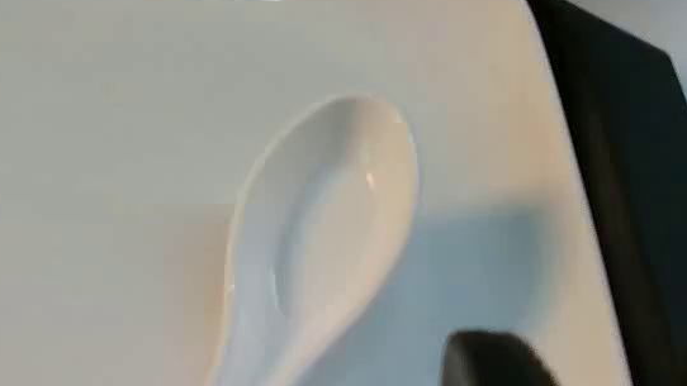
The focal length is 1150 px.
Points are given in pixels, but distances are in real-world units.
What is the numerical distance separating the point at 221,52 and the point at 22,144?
0.248 feet

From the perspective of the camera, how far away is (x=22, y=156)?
31.5cm

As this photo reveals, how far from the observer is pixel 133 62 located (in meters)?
0.352

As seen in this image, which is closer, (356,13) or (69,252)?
(69,252)

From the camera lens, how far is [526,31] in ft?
1.239

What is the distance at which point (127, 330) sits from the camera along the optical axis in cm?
28.1

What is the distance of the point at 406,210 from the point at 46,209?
0.315 feet

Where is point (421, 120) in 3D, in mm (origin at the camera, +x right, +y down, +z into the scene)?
(23, -22, 352)

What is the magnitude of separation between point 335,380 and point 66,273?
72 millimetres

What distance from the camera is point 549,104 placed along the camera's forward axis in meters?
0.361

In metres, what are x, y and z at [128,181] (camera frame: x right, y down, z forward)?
(-0.059, -0.003, 0.316)

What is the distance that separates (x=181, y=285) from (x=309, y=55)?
10.5cm

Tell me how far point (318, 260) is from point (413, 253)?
0.027 meters

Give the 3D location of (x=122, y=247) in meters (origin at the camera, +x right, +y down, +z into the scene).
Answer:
(-0.058, 0.015, 0.299)

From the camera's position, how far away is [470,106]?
35.7cm

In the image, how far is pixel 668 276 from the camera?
12.48 inches

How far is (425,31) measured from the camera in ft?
1.226

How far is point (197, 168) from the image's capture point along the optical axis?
1.066ft

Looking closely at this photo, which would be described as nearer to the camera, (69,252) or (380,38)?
(69,252)

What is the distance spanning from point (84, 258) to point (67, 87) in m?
0.068
